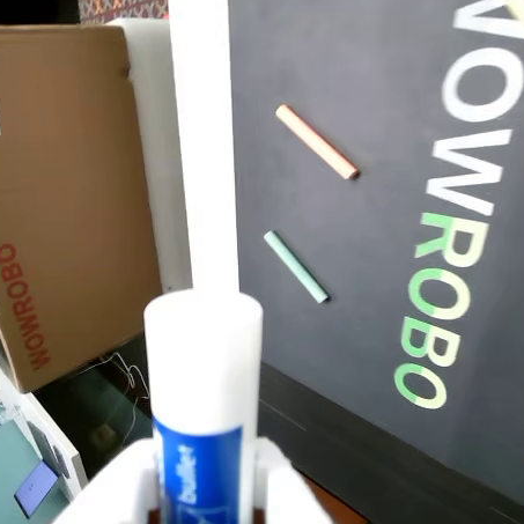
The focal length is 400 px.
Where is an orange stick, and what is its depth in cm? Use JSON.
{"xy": [315, 142], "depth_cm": 30.2}
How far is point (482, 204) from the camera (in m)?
0.244
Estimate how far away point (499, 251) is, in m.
0.246
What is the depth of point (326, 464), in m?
1.515
